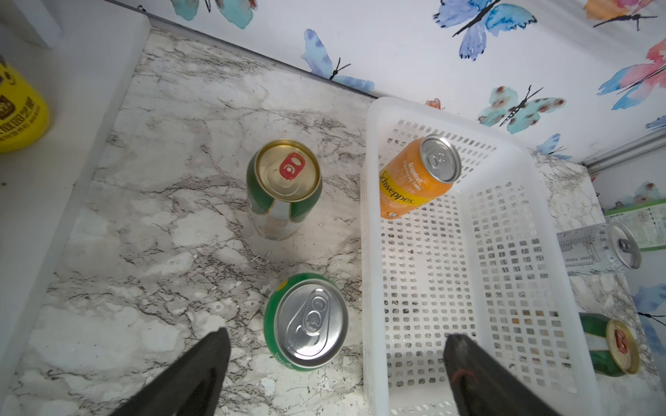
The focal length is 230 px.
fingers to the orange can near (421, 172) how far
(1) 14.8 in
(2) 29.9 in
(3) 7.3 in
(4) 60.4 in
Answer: 3
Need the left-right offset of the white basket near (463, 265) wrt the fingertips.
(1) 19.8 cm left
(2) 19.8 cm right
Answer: 2
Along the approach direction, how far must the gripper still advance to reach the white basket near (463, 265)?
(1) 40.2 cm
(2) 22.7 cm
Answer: 2
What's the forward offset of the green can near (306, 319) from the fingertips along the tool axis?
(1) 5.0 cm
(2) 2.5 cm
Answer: 1
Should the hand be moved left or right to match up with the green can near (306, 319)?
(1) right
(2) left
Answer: 2
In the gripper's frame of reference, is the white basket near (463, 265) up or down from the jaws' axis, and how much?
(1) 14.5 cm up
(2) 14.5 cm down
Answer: 2
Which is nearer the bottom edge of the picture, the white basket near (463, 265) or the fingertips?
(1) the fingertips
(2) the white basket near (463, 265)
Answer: 1
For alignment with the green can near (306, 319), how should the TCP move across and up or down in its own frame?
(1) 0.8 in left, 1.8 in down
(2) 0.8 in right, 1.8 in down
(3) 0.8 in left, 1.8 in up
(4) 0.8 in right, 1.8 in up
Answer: 1
